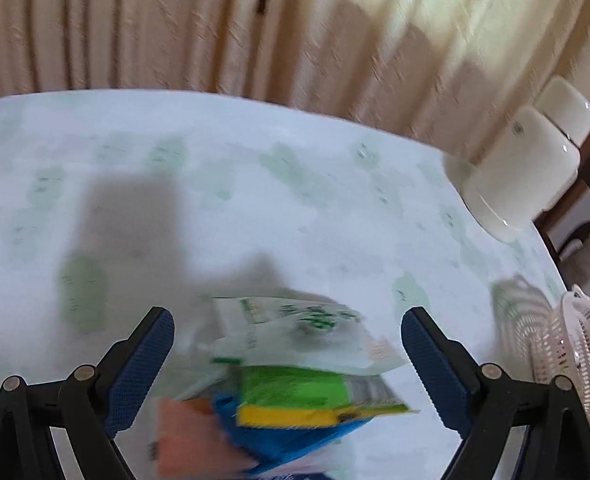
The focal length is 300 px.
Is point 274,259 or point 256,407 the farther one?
point 274,259

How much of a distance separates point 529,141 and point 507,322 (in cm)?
22.4

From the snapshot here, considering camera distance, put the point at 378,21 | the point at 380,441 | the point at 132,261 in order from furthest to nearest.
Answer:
the point at 378,21 → the point at 132,261 → the point at 380,441

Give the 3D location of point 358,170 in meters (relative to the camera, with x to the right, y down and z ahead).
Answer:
(0.077, -0.083, 0.343)

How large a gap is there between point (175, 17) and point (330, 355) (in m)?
0.818

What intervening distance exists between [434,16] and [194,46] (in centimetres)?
66.8

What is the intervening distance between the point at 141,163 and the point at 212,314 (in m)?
0.171

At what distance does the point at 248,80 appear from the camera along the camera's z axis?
74.4 cm

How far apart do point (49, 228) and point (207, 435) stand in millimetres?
208

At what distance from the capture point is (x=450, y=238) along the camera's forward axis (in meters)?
0.323

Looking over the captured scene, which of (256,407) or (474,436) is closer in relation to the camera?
(474,436)

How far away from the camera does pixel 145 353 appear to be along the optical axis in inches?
3.25

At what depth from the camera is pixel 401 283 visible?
0.261 meters

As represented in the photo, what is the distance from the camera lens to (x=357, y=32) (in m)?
0.643

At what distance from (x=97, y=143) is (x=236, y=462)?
0.320 metres

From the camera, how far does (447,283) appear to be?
277 mm

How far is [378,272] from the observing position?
0.260m

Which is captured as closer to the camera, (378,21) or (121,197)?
(121,197)

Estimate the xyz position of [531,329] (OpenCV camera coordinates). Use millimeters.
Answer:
(299, 117, 271)

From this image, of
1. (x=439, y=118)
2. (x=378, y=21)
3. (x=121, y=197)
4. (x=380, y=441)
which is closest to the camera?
(x=380, y=441)

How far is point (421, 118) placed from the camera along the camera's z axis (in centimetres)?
80.3

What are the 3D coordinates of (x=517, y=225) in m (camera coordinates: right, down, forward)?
(0.321, -0.017, 0.337)

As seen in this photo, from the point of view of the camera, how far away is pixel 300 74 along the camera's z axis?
25.39 inches
